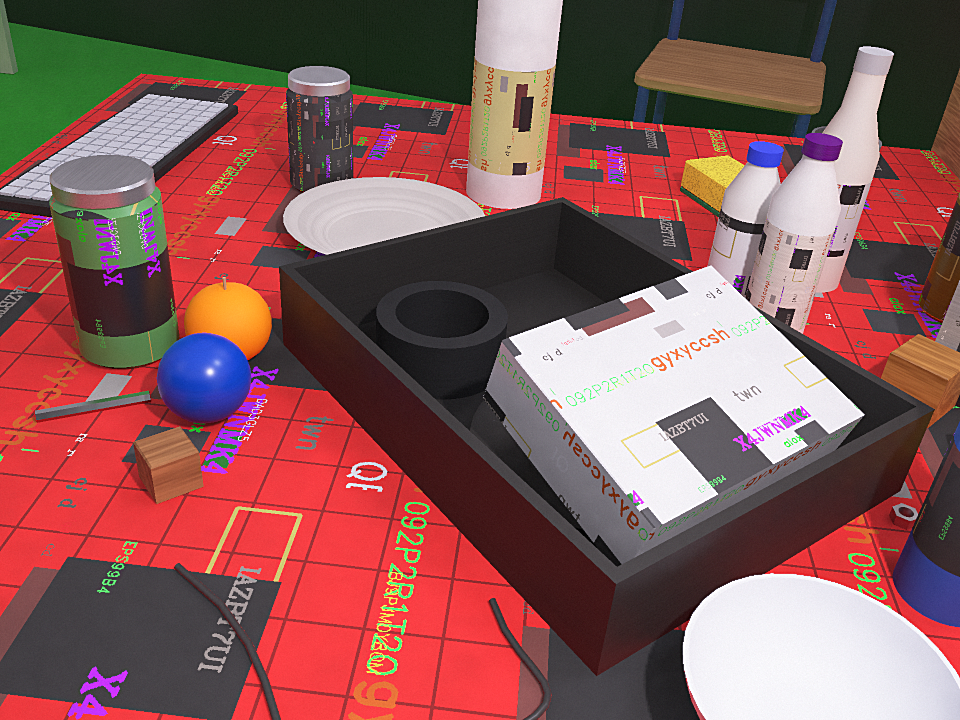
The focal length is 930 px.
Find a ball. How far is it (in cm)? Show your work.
Location: (204, 378)
Opposite edges: (157, 378), (250, 378)
Apparent size = 250 - 157 = 93 px
Real size ≈ 6.4 cm
Distance from the camera = focal length × real size / apparent size = 930 × 6.4 / 93 = 64.0 cm
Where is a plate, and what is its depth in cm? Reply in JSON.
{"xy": [372, 212], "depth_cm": 100.9}
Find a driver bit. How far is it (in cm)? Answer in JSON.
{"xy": [92, 406], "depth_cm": 68.9}
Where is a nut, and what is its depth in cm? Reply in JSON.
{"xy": [903, 516], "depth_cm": 64.5}
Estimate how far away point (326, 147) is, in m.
1.008
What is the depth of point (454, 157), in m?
1.170
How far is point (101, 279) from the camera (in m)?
0.689
